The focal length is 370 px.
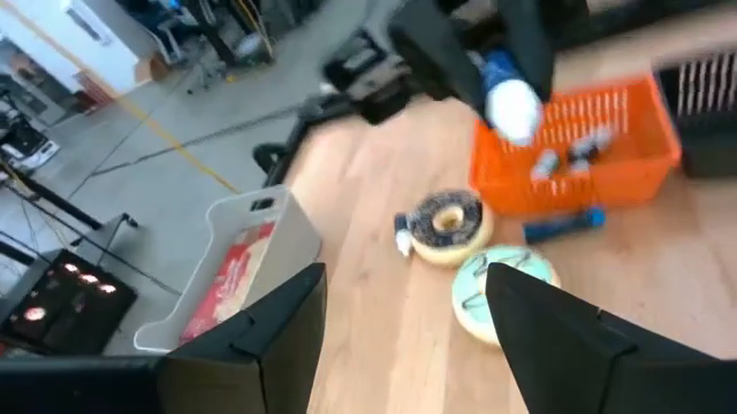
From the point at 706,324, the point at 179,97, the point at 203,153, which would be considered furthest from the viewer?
the point at 179,97

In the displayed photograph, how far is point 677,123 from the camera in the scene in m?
0.34

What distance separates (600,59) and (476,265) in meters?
0.32

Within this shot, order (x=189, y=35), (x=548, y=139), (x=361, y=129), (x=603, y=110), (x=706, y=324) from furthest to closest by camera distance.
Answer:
(x=189, y=35) → (x=361, y=129) → (x=548, y=139) → (x=603, y=110) → (x=706, y=324)

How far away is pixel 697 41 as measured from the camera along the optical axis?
1.284 feet

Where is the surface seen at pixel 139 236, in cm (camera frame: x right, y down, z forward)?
(-169.5, 18.8, 270.9)

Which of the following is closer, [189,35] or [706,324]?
[706,324]

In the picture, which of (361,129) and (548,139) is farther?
(361,129)

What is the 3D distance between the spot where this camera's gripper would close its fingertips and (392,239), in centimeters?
30.3

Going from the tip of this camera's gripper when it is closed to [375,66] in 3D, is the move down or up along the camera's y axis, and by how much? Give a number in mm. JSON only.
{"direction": "up", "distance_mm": 101}

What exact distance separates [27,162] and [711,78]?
258.44 inches

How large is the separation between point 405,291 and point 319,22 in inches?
171.55

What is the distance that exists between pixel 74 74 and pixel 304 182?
21.660 feet

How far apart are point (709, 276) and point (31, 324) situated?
2453 millimetres

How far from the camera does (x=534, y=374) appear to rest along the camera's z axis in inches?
3.22

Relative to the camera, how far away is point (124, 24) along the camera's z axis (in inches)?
192.13

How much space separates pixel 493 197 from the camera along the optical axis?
0.33 m

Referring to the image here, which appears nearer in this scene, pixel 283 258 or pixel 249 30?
pixel 283 258

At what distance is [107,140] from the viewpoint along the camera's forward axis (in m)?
4.78

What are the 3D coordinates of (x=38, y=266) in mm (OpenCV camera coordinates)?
(-1746, 292, 1934)

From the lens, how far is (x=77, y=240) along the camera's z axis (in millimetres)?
2846

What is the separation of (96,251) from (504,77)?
319.5 cm

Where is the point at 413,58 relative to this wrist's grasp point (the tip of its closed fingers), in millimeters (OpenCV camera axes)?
(11, -97, 79)

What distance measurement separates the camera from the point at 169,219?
2.67 metres

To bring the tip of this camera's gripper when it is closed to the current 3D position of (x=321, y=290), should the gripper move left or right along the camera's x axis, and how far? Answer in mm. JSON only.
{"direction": "left", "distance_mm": 23}

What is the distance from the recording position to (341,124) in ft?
2.08

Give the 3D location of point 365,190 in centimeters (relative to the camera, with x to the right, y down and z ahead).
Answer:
(-0.8, -2.7, 49.0)
